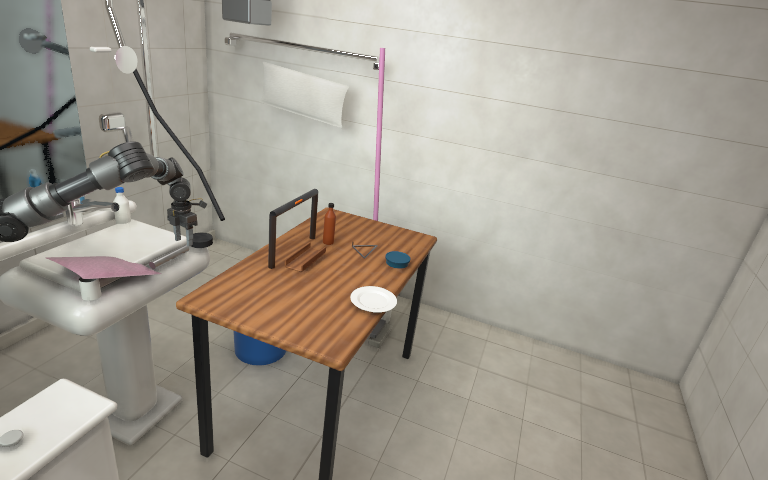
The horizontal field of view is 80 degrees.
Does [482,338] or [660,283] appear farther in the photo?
[482,338]

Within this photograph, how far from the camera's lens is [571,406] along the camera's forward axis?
260.5 cm

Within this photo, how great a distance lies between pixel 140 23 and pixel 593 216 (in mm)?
2778

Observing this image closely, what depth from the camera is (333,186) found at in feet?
10.83

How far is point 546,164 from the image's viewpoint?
2718 mm

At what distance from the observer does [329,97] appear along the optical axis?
9.297ft

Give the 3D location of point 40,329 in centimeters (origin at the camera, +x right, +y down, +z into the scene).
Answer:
(-195.9, 51.1, 261.3)

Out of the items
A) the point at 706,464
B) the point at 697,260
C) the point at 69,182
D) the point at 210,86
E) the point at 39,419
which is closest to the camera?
the point at 39,419

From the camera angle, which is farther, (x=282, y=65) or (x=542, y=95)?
(x=282, y=65)

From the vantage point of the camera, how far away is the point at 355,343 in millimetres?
1609

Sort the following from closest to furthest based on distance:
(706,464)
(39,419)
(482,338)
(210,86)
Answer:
(39,419)
(706,464)
(482,338)
(210,86)

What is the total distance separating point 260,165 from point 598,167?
7.628 feet

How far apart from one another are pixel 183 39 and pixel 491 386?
2.97 m

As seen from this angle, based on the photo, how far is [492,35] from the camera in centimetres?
257.6

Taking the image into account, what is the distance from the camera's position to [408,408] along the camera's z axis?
243.6 cm

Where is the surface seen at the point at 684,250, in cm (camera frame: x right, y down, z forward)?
(171.5, 6.0, 261.4)

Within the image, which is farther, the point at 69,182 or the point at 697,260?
the point at 697,260

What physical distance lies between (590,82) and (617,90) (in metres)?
0.14

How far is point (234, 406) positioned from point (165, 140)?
74.60 inches

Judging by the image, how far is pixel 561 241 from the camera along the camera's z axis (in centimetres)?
284.9

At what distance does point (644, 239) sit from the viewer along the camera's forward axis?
2671 millimetres

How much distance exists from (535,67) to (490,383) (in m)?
1.82

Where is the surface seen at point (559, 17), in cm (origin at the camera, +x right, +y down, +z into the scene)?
(93.0, -118.0, 242.9)
